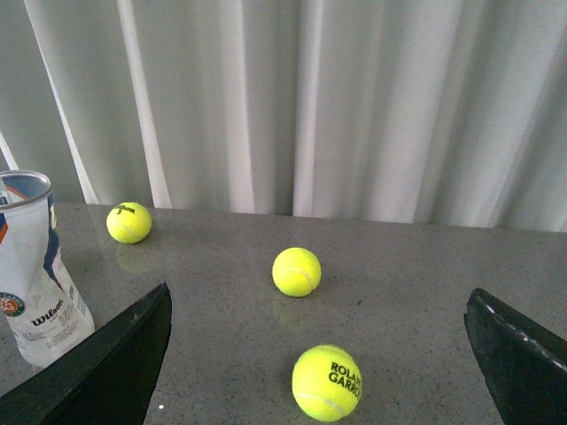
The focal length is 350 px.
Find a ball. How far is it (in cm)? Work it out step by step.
Location: (325, 380)
Edge pixels: (296, 399), (357, 366)
Span in the image = √((357 − 296)² + (399 − 366)²) = 69 px
Actual span ≈ 6.5 cm
Distance from the camera = focal length × actual span ÷ span in the image = 350 × 6.5 ÷ 69 = 33.0 cm
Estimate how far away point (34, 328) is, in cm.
33.3
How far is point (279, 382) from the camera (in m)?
0.381
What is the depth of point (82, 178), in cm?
68.0
